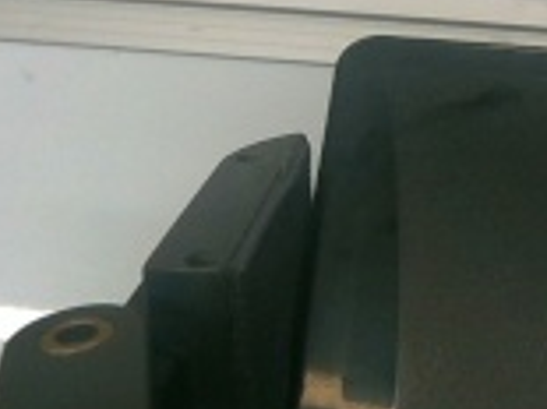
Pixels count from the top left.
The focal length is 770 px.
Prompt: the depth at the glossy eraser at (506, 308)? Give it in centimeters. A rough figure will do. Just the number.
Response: 8

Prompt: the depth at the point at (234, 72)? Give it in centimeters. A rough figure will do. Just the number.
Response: 15

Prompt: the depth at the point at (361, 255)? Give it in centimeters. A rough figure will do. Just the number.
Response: 9

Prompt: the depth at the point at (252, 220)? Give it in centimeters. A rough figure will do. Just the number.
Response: 8

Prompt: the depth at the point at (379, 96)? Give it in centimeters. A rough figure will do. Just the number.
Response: 9

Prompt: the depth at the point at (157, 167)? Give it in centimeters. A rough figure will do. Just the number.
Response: 14

